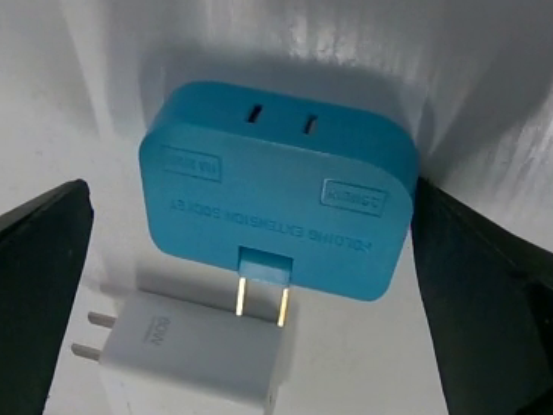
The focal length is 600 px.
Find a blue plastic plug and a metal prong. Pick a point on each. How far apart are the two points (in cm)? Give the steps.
Blue plastic plug: pixel (276, 188), depth ≈ 13.5 cm
Metal prong: pixel (81, 350), depth ≈ 25.2 cm
Difference in the image plane ≈ 11.6 cm
Depth difference = 25.2 - 13.5 = 11.7 cm
Straight-line distance = sqrt(difference in the image plane^2 + depth difference^2) = sqrt(11.6^2 + 11.7^2) = 16.5 cm
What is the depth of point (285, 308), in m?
0.191
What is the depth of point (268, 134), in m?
0.129
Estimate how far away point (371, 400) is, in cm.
22.0
